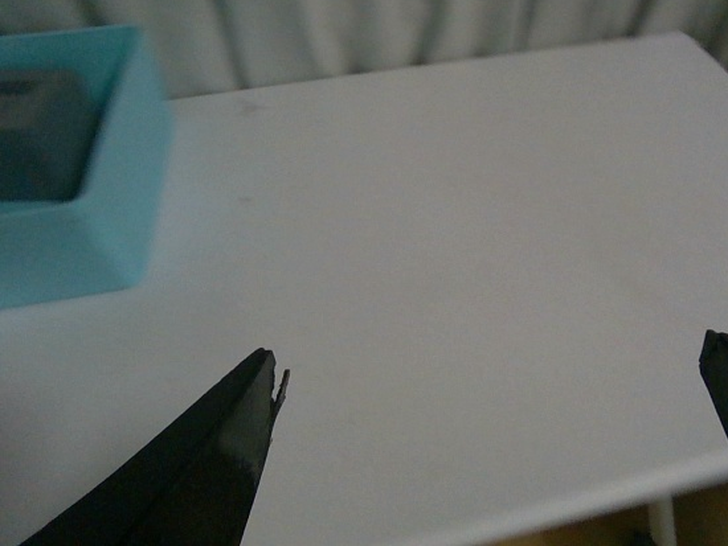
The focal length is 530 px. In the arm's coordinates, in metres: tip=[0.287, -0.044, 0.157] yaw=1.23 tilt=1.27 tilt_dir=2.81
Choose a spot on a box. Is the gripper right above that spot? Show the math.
Box: pixel (93, 230)
Going straight down, the gripper lands: below the picture
Error right in the picture ≈ -0.241 m
Error up in the picture ≈ 0.192 m
Picture right, in the arm's axes = (cos(yaw), sin(yaw)) = (cos(1.23), sin(1.23)) = (0.334, 0.942)
Picture up, in the arm's axes = (-sin(yaw), cos(yaw)) = (-0.942, 0.334)
Move = error right × picture right + error up × picture up = -0.241 × (0.334, 0.942) + 0.192 × (-0.942, 0.334) = (-0.261, -0.163) m
Target = tip + move = (0.287, -0.044) + (-0.261, -0.163) = (0.026, -0.207) m
Length of the move = √((-0.261)² + (-0.163)²) = 0.308 m
Lined up (within 0.02 m)? 0.308 ≥ 0.02, so no
